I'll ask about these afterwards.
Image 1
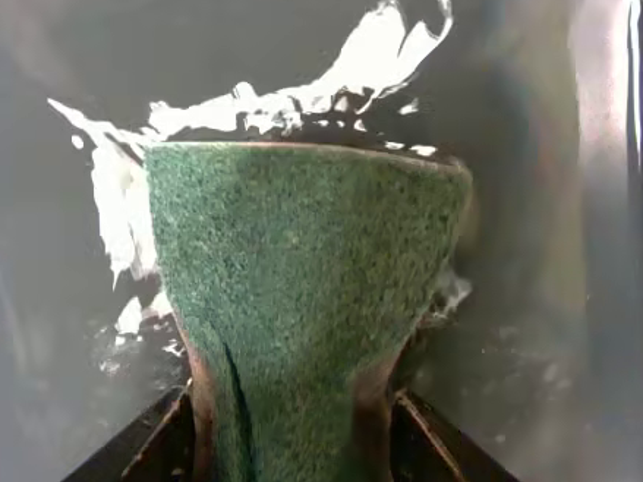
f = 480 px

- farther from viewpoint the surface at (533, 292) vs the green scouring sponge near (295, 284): the surface at (533, 292)
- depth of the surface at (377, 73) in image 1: 97mm
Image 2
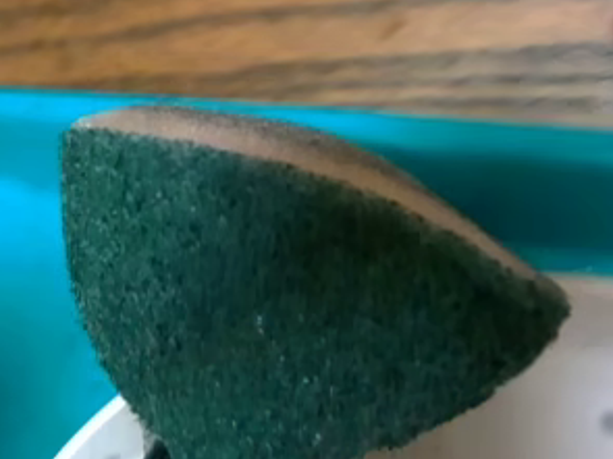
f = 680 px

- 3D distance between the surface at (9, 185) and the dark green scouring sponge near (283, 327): 95mm
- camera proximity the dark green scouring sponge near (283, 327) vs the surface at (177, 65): the dark green scouring sponge near (283, 327)
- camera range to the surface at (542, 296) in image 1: 100mm
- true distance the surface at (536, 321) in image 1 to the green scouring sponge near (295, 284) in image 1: 55mm
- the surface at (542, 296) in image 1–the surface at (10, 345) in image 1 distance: 118mm
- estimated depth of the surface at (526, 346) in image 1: 102mm
